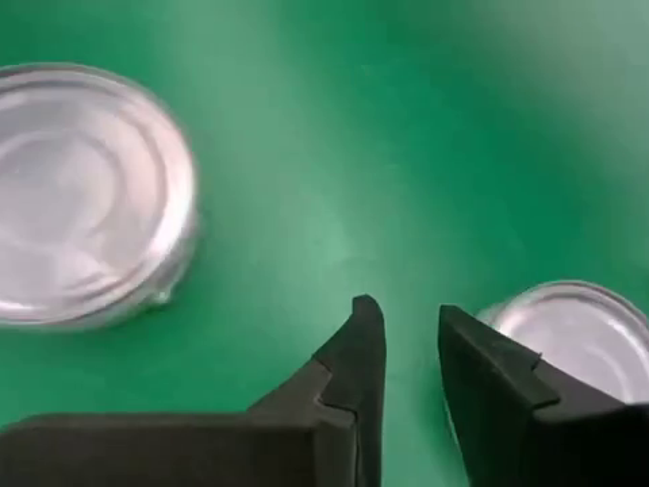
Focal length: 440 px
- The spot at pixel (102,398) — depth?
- About 15.5 centimeters.
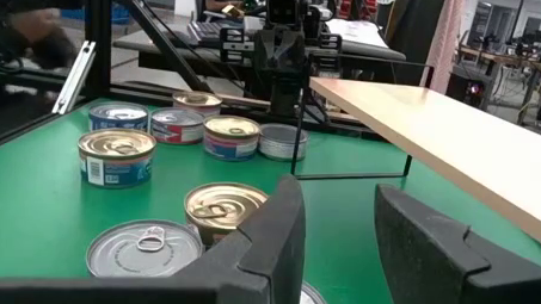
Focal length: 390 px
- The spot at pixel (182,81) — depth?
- About 95.7 centimeters.
